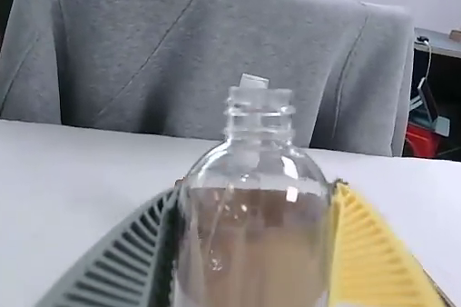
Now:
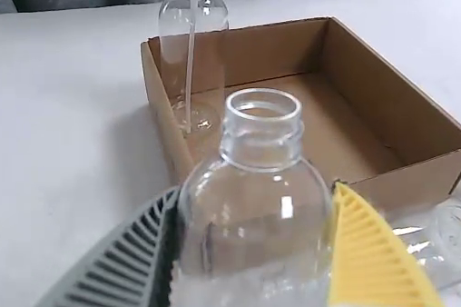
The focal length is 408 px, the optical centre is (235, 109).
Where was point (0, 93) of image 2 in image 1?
[34, 198]
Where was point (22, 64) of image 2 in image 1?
[59, 175]
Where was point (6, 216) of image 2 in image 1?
out of view
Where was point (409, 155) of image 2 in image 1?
out of view
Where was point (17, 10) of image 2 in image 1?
[62, 122]
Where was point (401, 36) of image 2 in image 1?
[407, 211]
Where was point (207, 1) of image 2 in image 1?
hidden
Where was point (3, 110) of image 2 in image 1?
[33, 216]
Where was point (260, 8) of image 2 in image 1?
hidden
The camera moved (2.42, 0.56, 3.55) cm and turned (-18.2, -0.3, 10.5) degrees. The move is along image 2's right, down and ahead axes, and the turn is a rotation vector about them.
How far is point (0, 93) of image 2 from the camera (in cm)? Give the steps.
Match in image 1: (34, 198)
Lens distortion: small
With the camera's turn undone = (34, 198) rotated by (18.2, 0.3, -10.5) degrees = (50, 101)
Parallax in x = 50 − 0 = 50 px
Pixels from centre = 50 − 235 = -185 px
Depth = (focal length × move right − pixels from centre × move ahead) ÷ parallax = (408 × 2.42 − (-185) × 3.55) ÷ 50 = (987.36 − (-656.75)) ÷ 50 = 1644.11 ÷ 50 = 32.9 cm
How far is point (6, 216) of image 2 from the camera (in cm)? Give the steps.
Match in image 1: out of view, so can't triangulate
Estimated depth ≈ 24.4 cm
